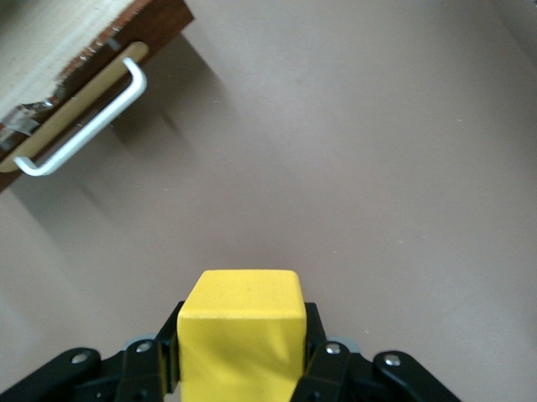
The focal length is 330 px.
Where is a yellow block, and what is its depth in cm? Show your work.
Position in the image: (241, 322)
Endpoints: (178, 335), (304, 335)
Size in the image = 304 - 178 = 126 px
Physical size: about 4.5 cm
Distance = focal length * physical size / size in the image = 330 * 4.5 / 126 = 11.8 cm
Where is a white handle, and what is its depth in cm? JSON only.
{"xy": [135, 90], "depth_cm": 32.9}
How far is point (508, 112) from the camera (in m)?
0.450
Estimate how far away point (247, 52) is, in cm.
46.8
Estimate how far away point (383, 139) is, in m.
0.464
